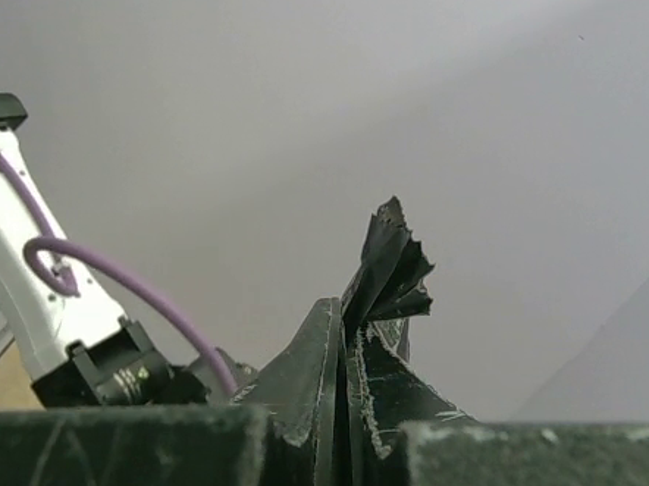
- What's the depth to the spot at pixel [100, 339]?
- around 414mm
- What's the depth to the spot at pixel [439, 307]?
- around 848mm
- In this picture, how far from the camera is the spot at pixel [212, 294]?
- around 862mm
